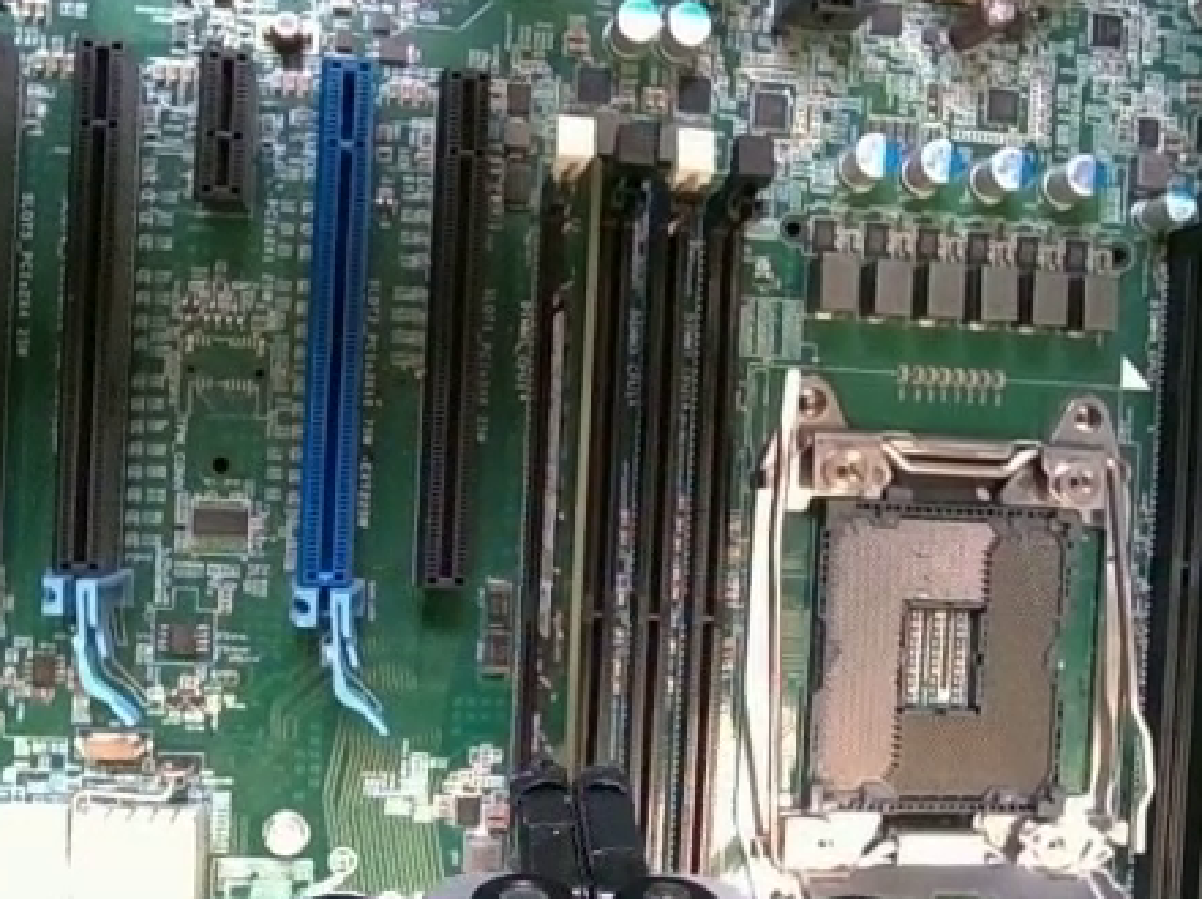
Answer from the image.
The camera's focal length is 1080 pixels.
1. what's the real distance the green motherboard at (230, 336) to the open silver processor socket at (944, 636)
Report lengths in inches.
5.7 inches
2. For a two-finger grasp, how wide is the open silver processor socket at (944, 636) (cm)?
7.5 centimeters
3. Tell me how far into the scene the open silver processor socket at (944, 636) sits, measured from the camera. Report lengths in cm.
20.4 centimeters
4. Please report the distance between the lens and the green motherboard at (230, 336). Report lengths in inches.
7.5 inches
